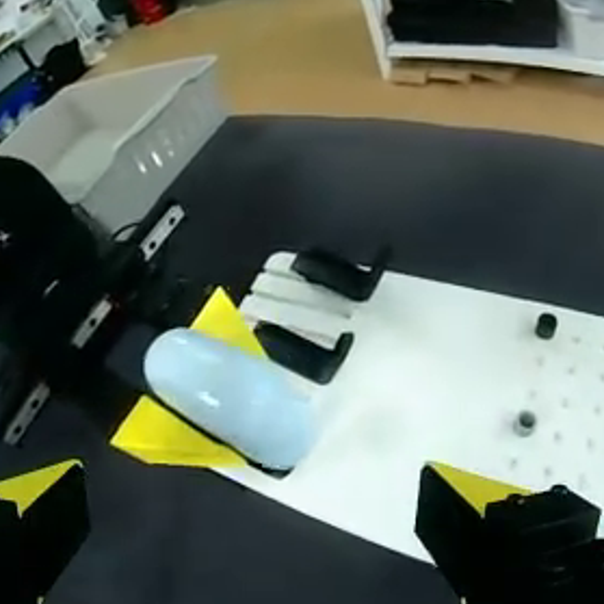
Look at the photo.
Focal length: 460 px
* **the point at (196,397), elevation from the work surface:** 143 mm
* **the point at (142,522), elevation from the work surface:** 0 mm
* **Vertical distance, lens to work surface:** 241 mm
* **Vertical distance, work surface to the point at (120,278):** 126 mm
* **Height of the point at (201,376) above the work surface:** 146 mm
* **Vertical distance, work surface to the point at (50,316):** 137 mm
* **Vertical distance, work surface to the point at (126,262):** 129 mm
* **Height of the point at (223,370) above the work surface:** 144 mm
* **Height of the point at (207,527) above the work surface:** 0 mm
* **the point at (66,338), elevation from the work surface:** 129 mm
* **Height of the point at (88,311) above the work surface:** 129 mm
